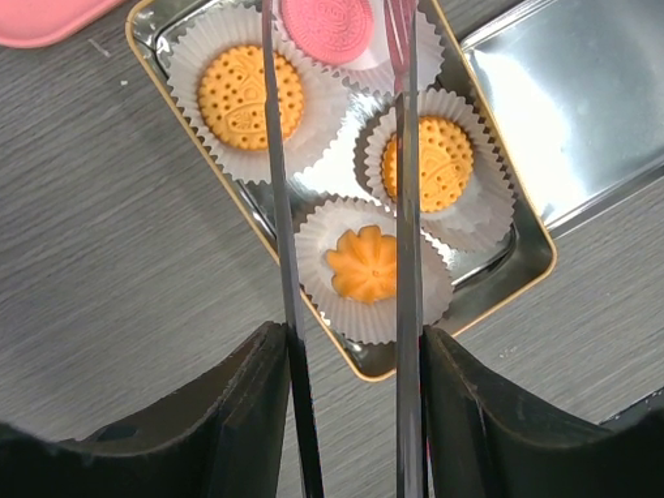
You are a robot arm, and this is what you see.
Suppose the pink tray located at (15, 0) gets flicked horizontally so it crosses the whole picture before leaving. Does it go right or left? right
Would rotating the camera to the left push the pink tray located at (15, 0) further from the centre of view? no
